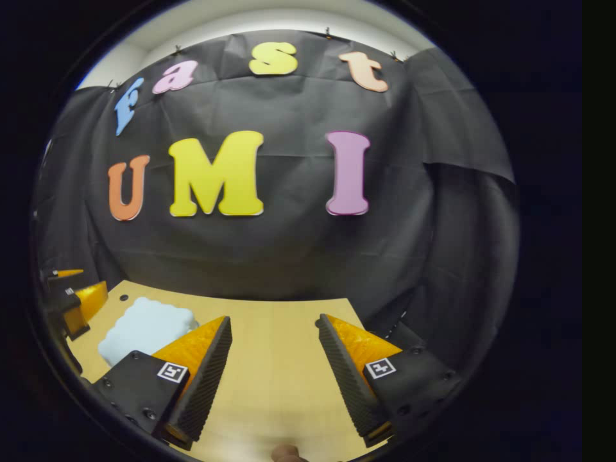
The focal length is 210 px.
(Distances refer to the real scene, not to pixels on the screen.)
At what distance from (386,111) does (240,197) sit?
71.8 cm

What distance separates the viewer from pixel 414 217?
0.783m

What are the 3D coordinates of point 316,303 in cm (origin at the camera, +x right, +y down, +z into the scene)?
(4.2, 32.6, 75.8)

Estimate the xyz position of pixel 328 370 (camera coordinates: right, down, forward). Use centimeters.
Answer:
(7.4, 41.5, 41.4)

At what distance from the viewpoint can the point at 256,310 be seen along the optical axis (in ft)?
2.218

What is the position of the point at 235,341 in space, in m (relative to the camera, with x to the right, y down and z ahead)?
(-0.207, 0.382, 0.500)

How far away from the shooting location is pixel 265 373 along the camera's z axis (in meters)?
0.386

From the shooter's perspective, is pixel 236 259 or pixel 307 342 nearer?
pixel 307 342

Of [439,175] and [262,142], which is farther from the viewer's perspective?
[439,175]

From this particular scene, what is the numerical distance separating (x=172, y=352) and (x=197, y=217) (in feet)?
2.177

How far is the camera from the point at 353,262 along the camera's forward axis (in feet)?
2.512

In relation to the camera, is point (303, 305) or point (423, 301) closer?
point (303, 305)

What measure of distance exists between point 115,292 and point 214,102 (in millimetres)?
1048

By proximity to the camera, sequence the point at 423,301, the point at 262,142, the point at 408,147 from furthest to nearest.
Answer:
the point at 423,301, the point at 408,147, the point at 262,142

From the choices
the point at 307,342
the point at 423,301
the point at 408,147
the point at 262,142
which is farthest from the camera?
the point at 423,301

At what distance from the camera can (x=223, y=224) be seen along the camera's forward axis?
65.8cm

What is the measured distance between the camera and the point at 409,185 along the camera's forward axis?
0.756 metres

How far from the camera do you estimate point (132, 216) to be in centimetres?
62.1

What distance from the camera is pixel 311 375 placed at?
0.396m

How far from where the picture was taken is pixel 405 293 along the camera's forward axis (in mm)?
861

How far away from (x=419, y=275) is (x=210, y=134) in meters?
1.121

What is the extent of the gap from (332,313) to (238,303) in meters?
0.364

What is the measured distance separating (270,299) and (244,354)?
13.05 inches
